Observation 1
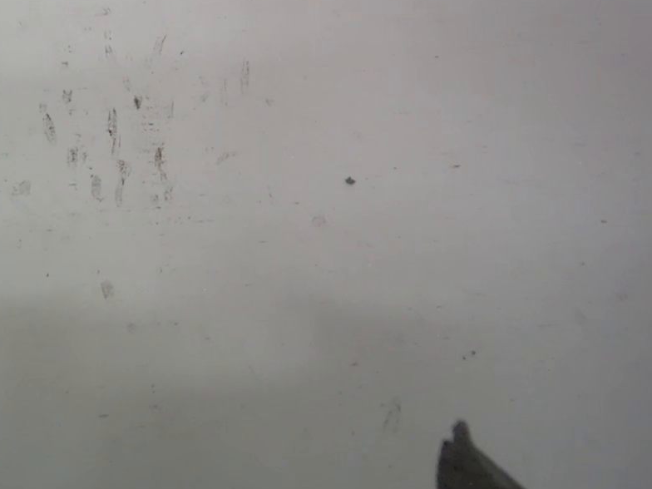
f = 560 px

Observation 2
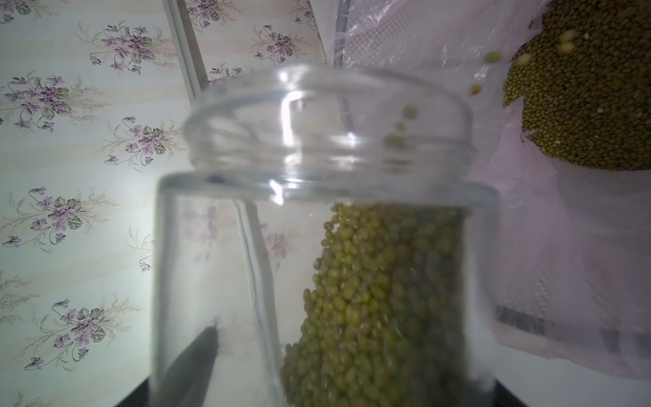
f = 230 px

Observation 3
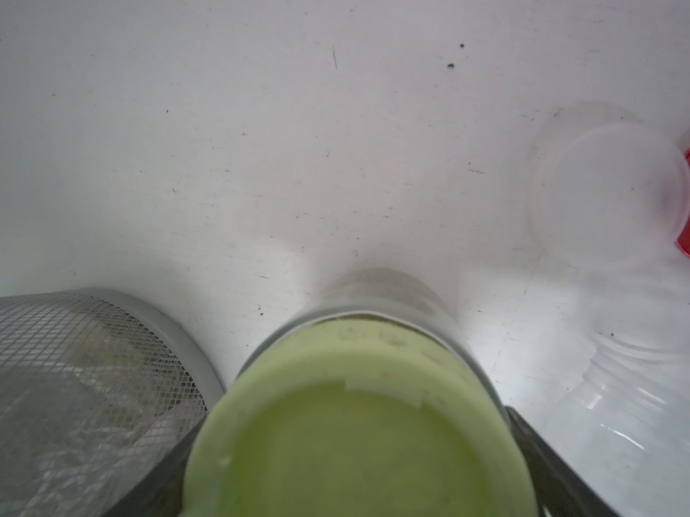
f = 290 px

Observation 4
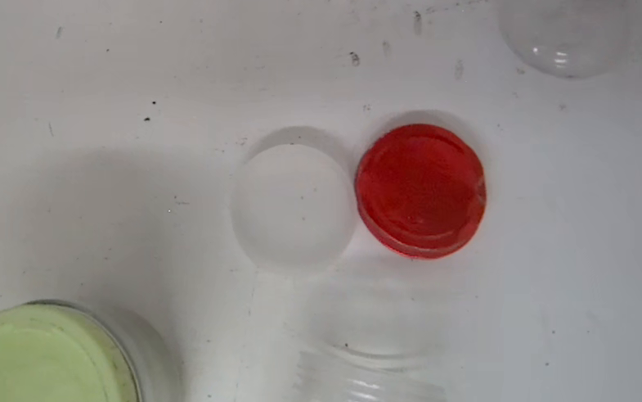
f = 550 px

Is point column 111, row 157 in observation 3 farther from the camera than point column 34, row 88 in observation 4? No
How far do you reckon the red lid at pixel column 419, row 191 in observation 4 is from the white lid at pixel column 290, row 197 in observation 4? 64 mm
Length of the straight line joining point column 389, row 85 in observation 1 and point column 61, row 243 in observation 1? 144 mm
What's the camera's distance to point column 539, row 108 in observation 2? 255 mm
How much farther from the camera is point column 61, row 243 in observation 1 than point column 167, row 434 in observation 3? 32 mm
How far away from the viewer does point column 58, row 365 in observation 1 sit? 162 mm
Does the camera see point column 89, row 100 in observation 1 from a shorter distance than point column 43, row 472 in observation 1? No
